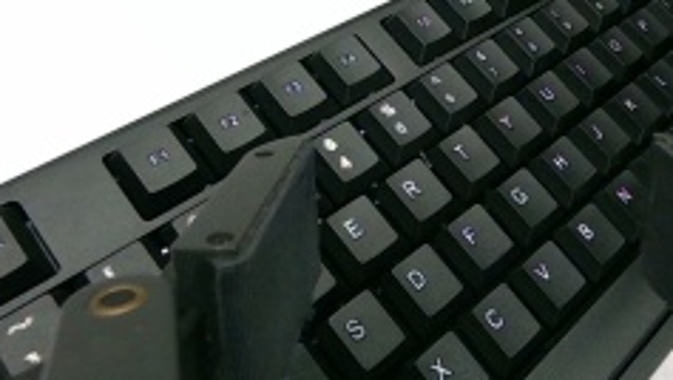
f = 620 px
1. ok so the letter keys at (x=472, y=239) and pixel (x=220, y=370), which one is further away from the camera in this shot
Answer in a sentence.
Ranking the letter keys at (x=472, y=239) and pixel (x=220, y=370) by depth, the farther comes out as the letter keys at (x=472, y=239).
2. How far into the scene is pixel (x=467, y=239), counting from the camera (cm)? Tell me briefly.
Along the camera's viewing axis, pixel (x=467, y=239) is 15.3 cm out.
3. Give me the range from the camera to pixel (x=631, y=321). I need it in cm. Tell me briefly.
Pixel (x=631, y=321) lies at roughly 15.3 cm from the camera.
4. which of pixel (x=489, y=372) and pixel (x=55, y=52) does the camera see from farther away
Answer in a sentence.
Of pixel (x=489, y=372) and pixel (x=55, y=52), the camera is farther from pixel (x=55, y=52).
5. What's the z-distance of pixel (x=228, y=32) from the camera (cm)? Tell me briefly.
The z-distance from the camera to pixel (x=228, y=32) is 19.7 cm.
